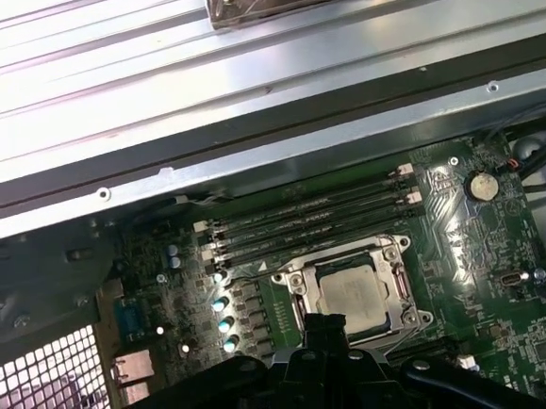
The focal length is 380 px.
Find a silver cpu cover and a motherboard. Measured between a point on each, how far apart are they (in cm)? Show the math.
Silver cpu cover: pixel (356, 279), depth ~ 26.0 cm
Motherboard: pixel (416, 243), depth ~ 27.0 cm
Difference across the image ~ 5.0 cm
Depth difference = 27.0 - 26.0 = 1.0 cm
Total distance = sqrt(difference across the image**2 + depth difference**2) = sqrt(5.0**2 + 1.0**2) = 5.1 cm
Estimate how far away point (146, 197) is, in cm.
12.8
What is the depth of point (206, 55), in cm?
31.2
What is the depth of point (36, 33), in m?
0.317
